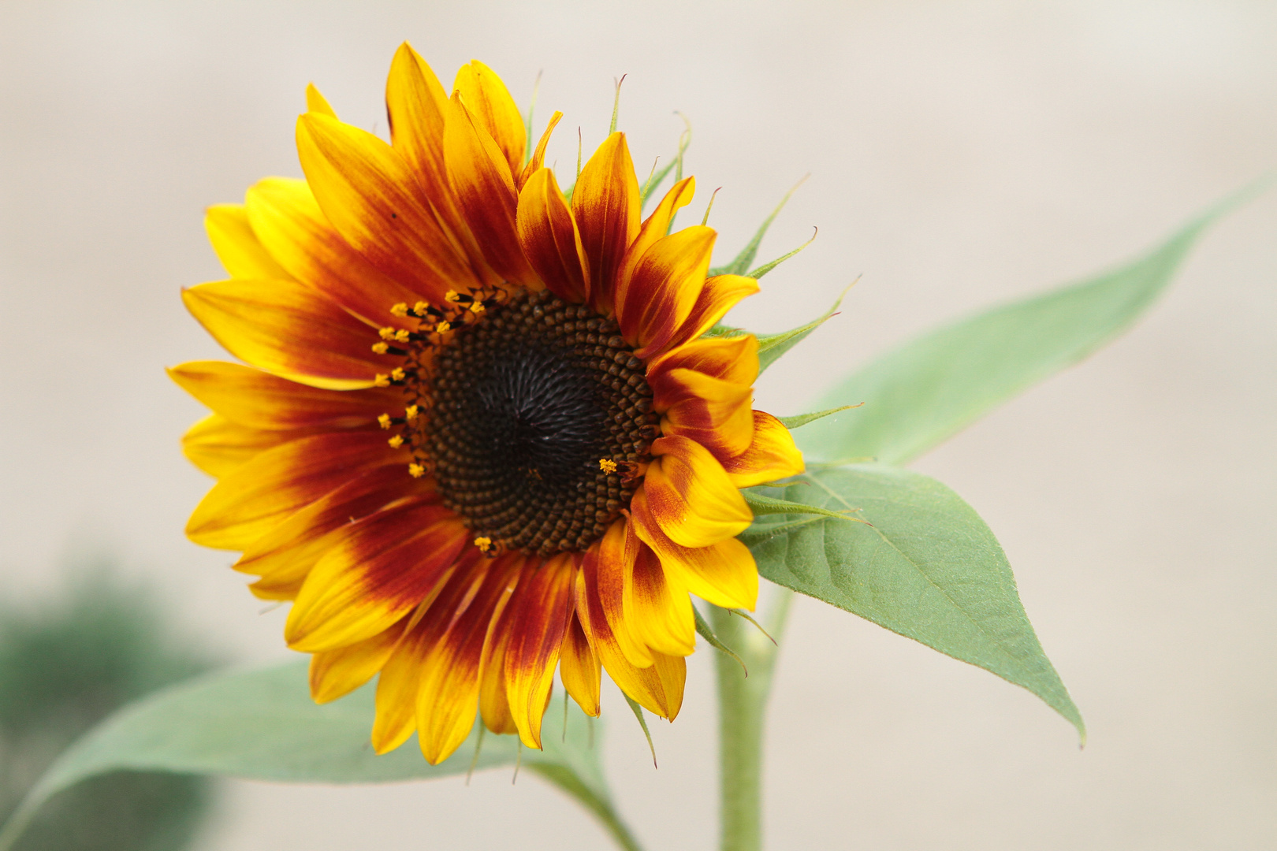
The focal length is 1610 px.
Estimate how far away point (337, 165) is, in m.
0.294
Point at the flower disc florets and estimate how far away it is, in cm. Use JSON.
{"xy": [534, 424], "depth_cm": 32.0}
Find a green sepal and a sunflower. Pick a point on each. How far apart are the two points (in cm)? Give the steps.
Green sepal: at (791, 508), depth ~ 27.8 cm
Sunflower: at (477, 418), depth ~ 33.2 cm
Offset across the image ~ 6.2 cm
Depth offset = 33.2 - 27.8 = 5.4 cm
Distance = sqrt(offset across the image**2 + depth offset**2) = sqrt(6.2**2 + 5.4**2) = 8.2 cm
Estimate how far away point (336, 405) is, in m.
0.329
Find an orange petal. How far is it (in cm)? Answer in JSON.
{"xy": [426, 144], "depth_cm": 29.2}
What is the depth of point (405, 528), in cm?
33.0
